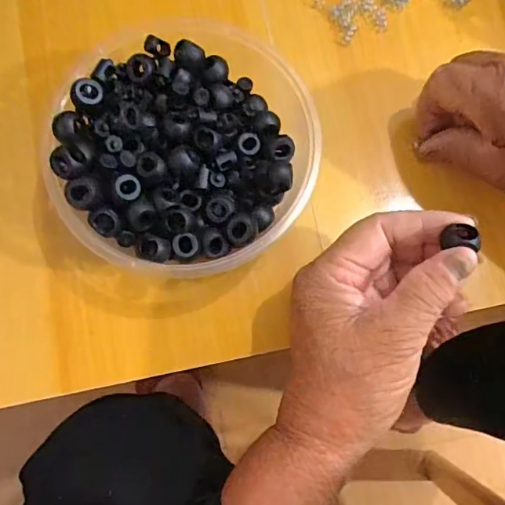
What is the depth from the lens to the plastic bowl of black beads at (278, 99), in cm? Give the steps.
Edges: (41, 147), (322, 147)
Physical span across the view ~ 16.3 cm
Apparent span = 322 - 41 = 281 px
Focal length ~ 490 px
Distance = focal length * physical span / apparent span = 490 * 16.3 / 281 = 28.4 cm
